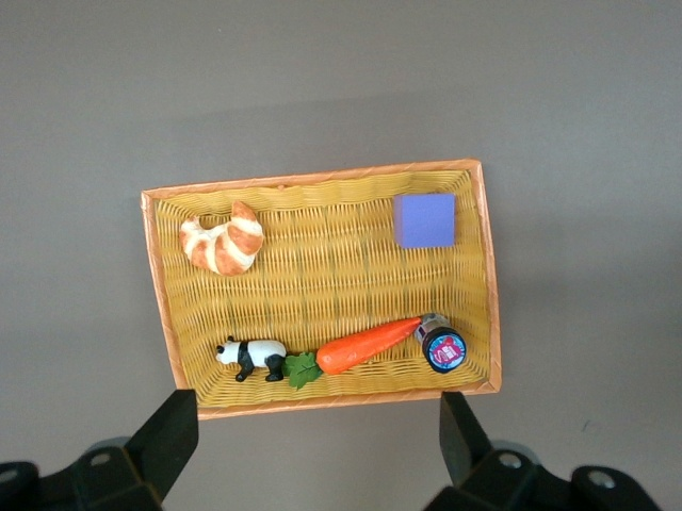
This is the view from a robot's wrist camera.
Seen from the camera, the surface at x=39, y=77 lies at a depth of 51.4 cm.
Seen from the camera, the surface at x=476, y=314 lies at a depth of 51.2 cm.
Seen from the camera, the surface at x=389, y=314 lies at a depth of 55.0 cm.
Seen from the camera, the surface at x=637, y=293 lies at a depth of 55.7 cm.
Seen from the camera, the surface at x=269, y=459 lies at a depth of 57.6 cm.
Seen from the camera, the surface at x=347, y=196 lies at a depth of 51.3 cm.
